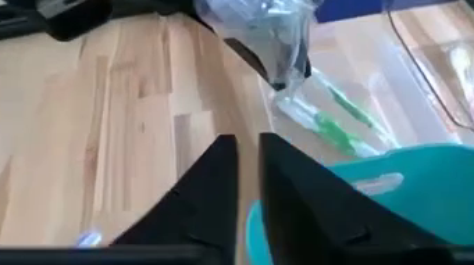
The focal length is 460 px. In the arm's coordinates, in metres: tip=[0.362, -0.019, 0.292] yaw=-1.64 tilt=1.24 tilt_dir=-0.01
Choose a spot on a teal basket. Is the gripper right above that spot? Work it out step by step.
Teal basket: at (466, 196)
Going straight down, the gripper lands: below the image
Gap right in the image ≈ 0.135 m
Gap up in the image ≈ 0.119 m
Image right, in the arm's axes = (cos(yaw), sin(yaw)) = (cos(-1.64), sin(-1.64)) = (-0.069, -0.998)
Image up, in the arm's axes = (-sin(yaw), cos(yaw)) = (0.998, -0.069)
Move = gap right × image right + gap up × image up = 0.135 × (-0.069, -0.998) + 0.119 × (0.998, -0.069) = (0.109, -0.143) m
Goal = tip + move = (0.362, -0.019) + (0.109, -0.143) = (0.471, -0.162) m
Distance to move = √(0.109² + (-0.143)²) = 0.180 m
Lined up (within 0.02 m)? 0.180 ≥ 0.02, so no
